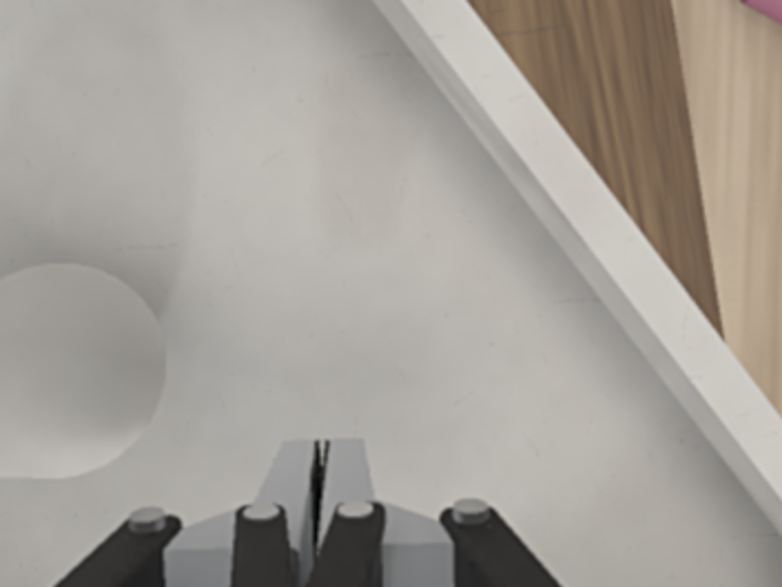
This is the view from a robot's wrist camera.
Query: need the TCP aimed at the bin at (189, 118), camera frame up or down?
Result: I'd say up.
Query: How far in front of the tool tip does the bin at (189, 118) sit along the gripper's axis, ignoring sideways offset?
Result: About 2.8 cm.
Query: Identify whether the end effector should move up or down in the wrist image to point at the bulb at (21, 393).
Result: Up, as the camera sees it.
Query: how far is the bin at (189, 118) off the gripper centerline, left or right?
Result: My estimate is 2.7 cm to the left.
Query: How far laterally do the gripper fingers have to travel to be aligned with the bulb at (21, 393)?
Result: Roughly 4.7 cm to the left.
